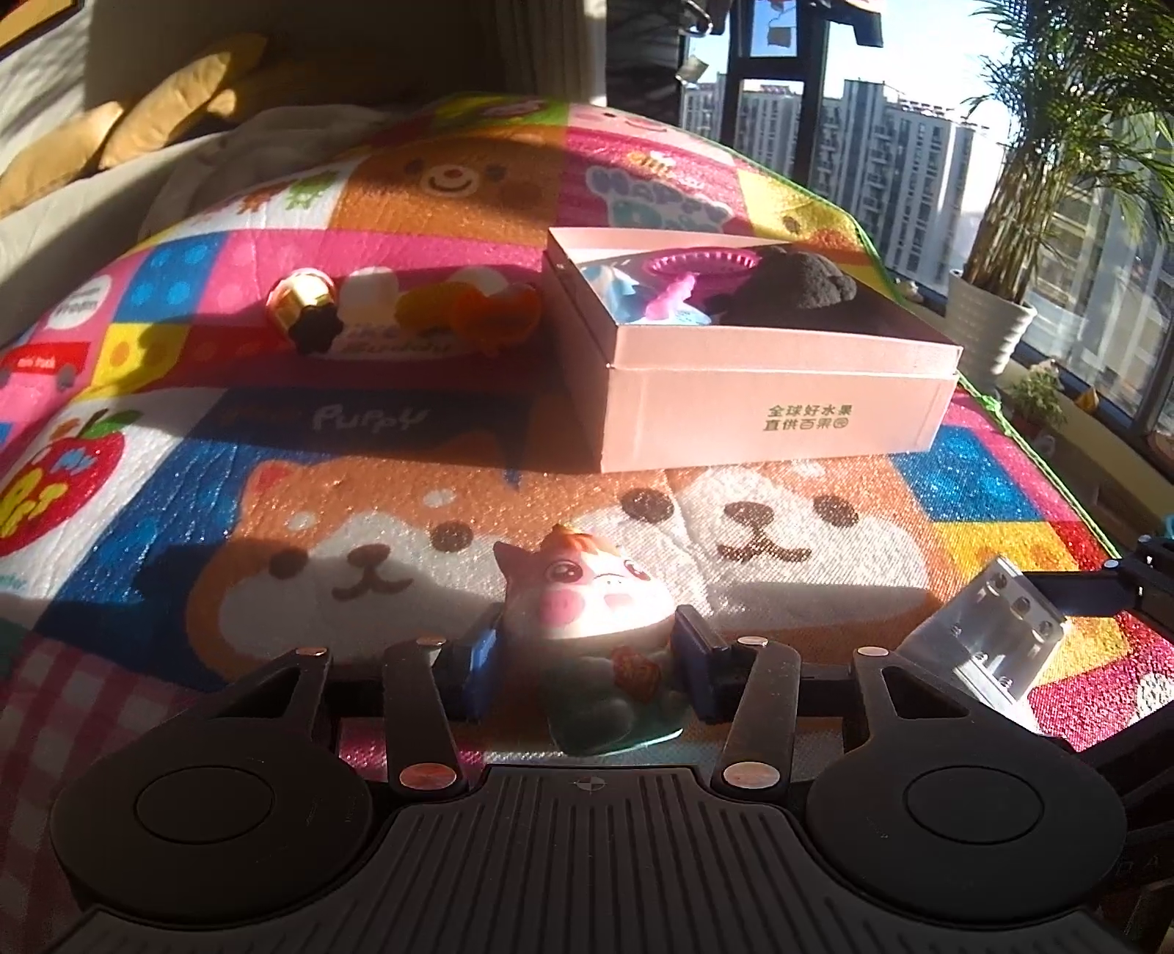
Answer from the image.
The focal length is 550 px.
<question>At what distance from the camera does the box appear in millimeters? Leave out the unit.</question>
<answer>220</answer>
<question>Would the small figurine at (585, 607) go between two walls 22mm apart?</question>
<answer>no</answer>
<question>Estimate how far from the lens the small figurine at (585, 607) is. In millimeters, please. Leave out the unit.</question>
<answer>129</answer>
